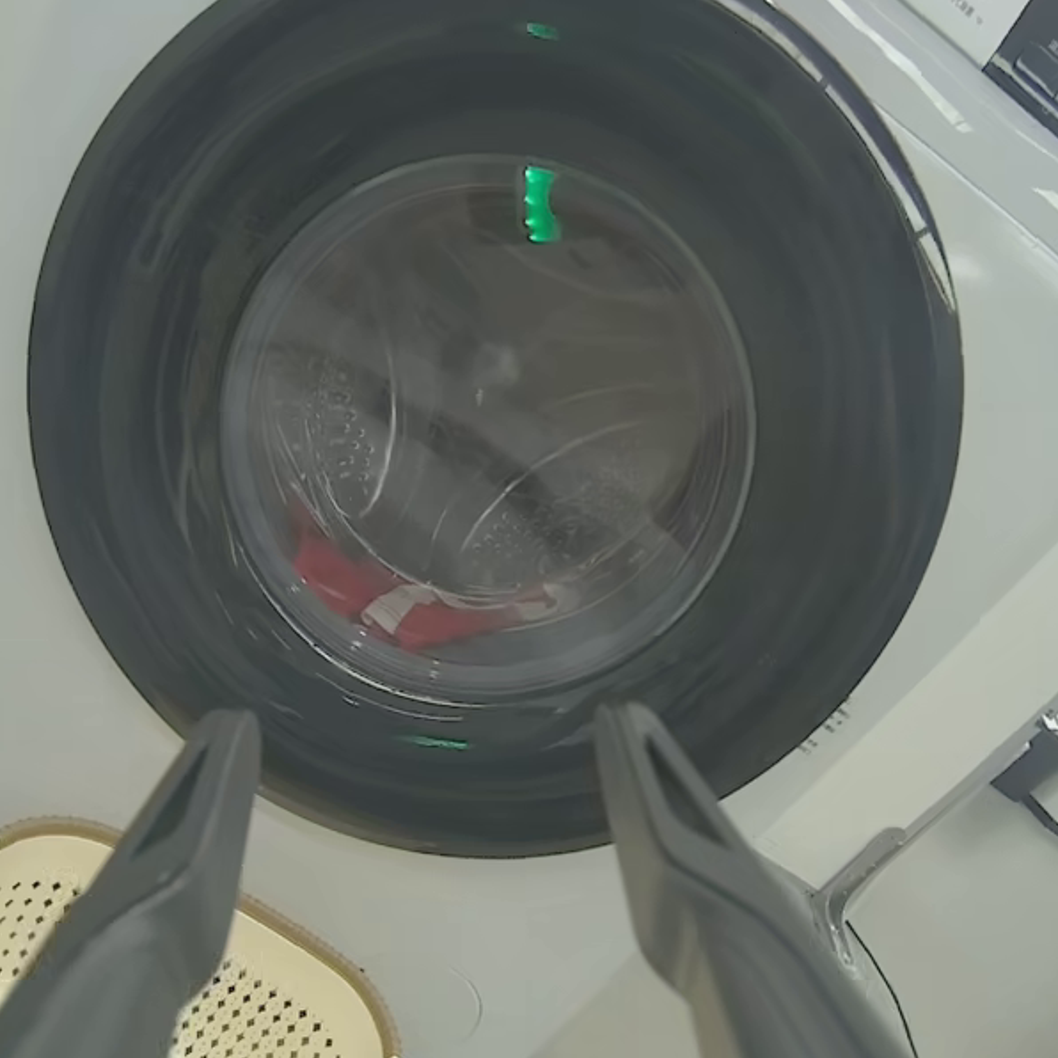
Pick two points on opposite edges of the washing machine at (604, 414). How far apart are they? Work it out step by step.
True span ≈ 53.1 cm
Edges: (17, 111), (985, 611)
Apparent span = √((985 − 17)² + (611 − 111)²) = 1090 px
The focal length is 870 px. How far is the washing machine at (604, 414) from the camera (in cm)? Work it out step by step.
Depth = focal length × true span ÷ apparent span = 870 × 53.1 ÷ 1090 = 42.4 cm
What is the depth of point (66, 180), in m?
0.40
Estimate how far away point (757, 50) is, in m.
0.34
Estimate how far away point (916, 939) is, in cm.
139.4
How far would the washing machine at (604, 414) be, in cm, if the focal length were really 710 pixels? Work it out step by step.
Depth = focal length × true span ÷ apparent span = 710 × 53.1 ÷ 1090 = 34.6 cm
